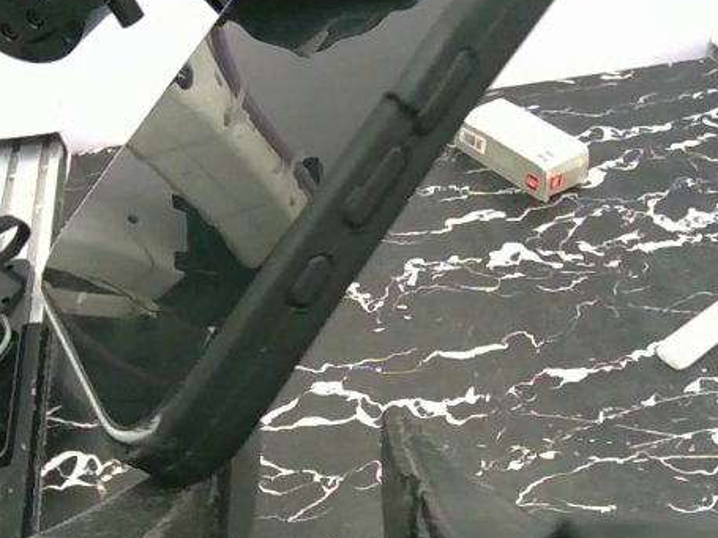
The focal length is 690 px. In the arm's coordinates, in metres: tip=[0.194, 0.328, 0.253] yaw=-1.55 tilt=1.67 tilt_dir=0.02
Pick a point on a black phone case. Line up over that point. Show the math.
Black phone case: pixel (215, 410)
Spot straight below the gripper: (317, 420)
Error right in the picture: about -0.009 m
Error up in the picture: about -0.039 m
Picture right, in the arm's axes = (cos(yaw), sin(yaw)) = (cos(-1.55), sin(-1.55)) = (0.021, -1.000)
Picture up, in the arm's axes = (-sin(yaw), cos(yaw)) = (1.000, 0.021)
Move = error right * picture right + error up * picture up = -0.009 * (0.021, -1.000) + (-0.039) * (1.000, 0.021) = (-0.039, 0.008) m
Target = tip + move = (0.194, 0.328) + (-0.039, 0.008) = (0.155, 0.336) m
Distance to move = sqrt((-0.039)^2 + 0.008^2) = 0.040 m
Lined up before moving (within 0.02 m)? 0.040 >= 0.02, so no
